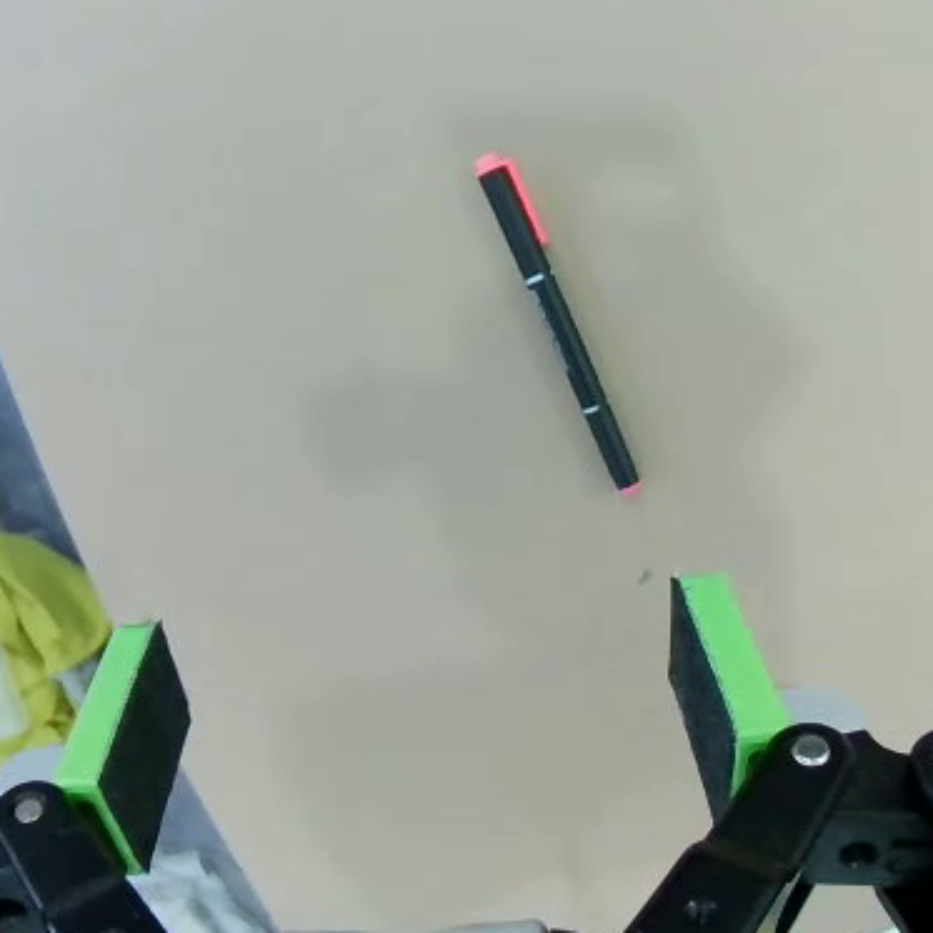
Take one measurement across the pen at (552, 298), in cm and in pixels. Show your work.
Actual size ≈ 13.5 cm
Endpoints: (490, 156), (635, 488)
Apparent size = √((635 − 490)² + (488 − 156)²) = 362 px
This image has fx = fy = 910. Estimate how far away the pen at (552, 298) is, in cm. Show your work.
Distance = focal length × actual size / apparent size = 910 × 13.5 / 362 = 33.9 cm
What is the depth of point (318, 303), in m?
0.363
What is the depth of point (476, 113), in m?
0.338
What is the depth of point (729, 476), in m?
0.332
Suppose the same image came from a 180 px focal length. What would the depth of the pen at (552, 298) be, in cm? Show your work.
Distance = focal length × actual size / apparent size = 180 × 13.5 / 362 = 6.7 cm
